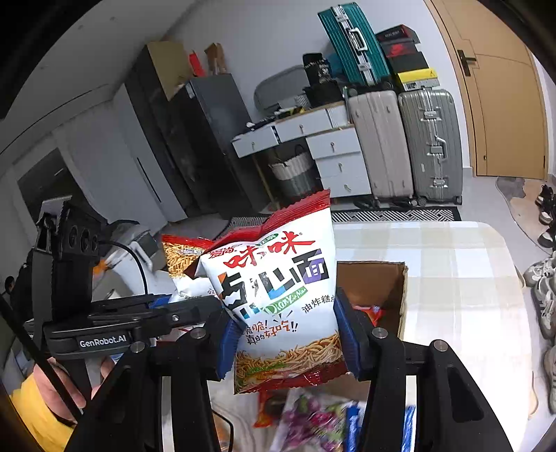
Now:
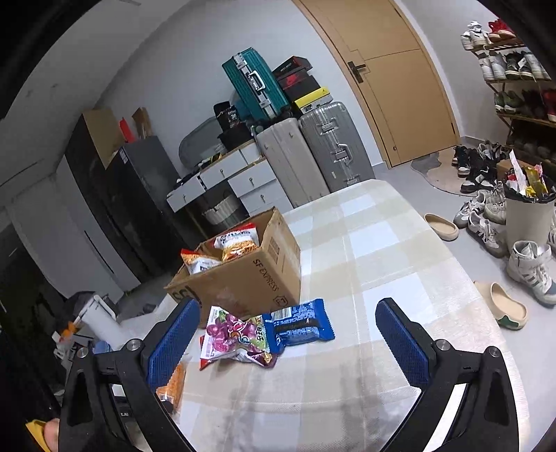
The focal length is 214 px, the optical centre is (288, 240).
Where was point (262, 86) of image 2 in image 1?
[364, 47]
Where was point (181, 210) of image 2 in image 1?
[247, 157]
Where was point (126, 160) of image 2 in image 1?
[192, 95]
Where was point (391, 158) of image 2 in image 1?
[478, 166]
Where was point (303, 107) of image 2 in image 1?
[406, 83]
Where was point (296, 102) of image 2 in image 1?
[399, 75]
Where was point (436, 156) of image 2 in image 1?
[521, 183]
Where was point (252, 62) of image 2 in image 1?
[354, 18]
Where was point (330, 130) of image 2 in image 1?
[432, 119]
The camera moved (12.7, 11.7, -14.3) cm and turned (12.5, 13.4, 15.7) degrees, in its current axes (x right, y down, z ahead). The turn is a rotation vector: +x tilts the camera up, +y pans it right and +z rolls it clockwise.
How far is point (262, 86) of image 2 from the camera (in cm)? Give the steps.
In image 1: (364, 47)
Lens distortion: too large to triangulate
Depth by eye: about 136.3 cm
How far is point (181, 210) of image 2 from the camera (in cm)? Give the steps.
In image 1: (247, 157)
Lens distortion: too large to triangulate
Depth by eye: about 220.4 cm
